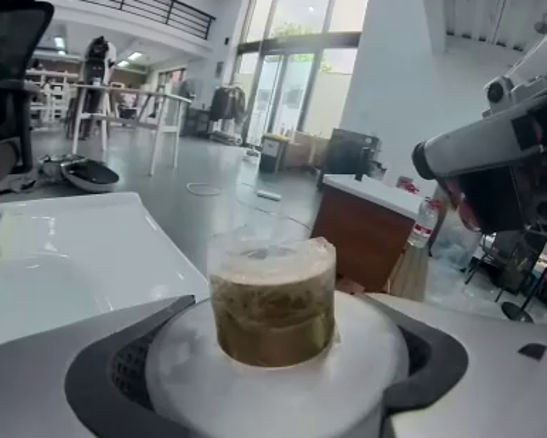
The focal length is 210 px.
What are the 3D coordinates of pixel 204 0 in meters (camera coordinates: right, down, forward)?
(-1.953, -6.022, 3.996)

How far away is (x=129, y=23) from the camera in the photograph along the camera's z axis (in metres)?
3.140

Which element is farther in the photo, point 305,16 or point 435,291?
point 305,16

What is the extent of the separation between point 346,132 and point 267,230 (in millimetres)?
1799

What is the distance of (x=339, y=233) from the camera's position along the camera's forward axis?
3.045 ft

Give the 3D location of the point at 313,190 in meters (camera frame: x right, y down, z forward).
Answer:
(0.514, -0.355, 2.671)

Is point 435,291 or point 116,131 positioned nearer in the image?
point 435,291

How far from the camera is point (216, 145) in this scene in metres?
4.286

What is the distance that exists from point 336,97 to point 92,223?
4.058 metres

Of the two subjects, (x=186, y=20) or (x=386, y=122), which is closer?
(x=386, y=122)

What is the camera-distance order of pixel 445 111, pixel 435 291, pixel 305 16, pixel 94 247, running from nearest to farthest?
pixel 94 247 < pixel 435 291 < pixel 445 111 < pixel 305 16

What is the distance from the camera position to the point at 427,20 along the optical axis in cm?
145.7

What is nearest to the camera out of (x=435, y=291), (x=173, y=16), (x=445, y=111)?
(x=435, y=291)

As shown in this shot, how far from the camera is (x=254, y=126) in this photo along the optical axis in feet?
15.414

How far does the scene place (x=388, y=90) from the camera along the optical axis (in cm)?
254.4

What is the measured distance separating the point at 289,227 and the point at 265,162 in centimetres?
181.0

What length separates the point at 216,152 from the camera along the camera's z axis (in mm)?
3574

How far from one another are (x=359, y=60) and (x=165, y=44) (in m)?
4.856

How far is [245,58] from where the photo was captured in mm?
4456

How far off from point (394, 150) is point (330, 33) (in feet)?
8.509

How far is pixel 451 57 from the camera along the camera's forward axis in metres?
1.887

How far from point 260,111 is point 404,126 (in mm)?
3159

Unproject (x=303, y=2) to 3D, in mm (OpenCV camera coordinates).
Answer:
(677, -4616, 3198)
